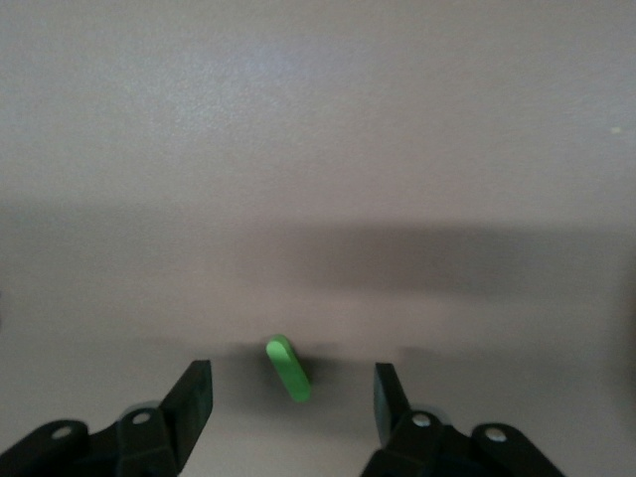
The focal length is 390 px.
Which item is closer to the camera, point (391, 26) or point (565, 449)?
point (391, 26)

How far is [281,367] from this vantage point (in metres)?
0.175

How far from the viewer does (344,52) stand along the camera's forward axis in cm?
15.8

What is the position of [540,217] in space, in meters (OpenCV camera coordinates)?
(0.094, -0.010, 0.164)

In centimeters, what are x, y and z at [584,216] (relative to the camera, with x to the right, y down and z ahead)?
(11.3, -1.0, 16.2)

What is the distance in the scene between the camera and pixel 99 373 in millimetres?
188

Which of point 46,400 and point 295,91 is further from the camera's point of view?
point 46,400

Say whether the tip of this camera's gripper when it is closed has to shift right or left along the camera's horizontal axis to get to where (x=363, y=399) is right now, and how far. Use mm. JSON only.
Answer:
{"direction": "right", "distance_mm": 31}

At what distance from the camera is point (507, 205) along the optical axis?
0.537ft

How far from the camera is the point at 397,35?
0.156 meters

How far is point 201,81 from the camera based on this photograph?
0.538 feet

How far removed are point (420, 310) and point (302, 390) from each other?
6.5 centimetres

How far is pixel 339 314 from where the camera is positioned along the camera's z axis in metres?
0.176

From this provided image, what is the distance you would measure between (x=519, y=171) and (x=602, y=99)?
0.042m

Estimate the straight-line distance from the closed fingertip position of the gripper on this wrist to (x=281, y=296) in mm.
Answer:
37

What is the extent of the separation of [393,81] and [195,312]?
5.33 inches

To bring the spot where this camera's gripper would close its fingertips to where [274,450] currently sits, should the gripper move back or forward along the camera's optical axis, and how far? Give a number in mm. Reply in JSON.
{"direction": "forward", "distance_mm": 25}

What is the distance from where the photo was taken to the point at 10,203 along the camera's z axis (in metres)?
0.178

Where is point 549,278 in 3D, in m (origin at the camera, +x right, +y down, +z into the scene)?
(0.100, 0.017, 0.167)

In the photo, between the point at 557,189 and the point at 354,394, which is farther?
the point at 354,394

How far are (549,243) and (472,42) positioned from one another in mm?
91

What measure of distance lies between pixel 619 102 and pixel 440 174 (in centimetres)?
7.6

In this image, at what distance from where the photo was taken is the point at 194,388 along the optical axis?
134 millimetres

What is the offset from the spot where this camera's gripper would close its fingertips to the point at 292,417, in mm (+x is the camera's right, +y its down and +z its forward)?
(-3, 26, 22)

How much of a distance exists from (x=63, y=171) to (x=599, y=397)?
266 millimetres
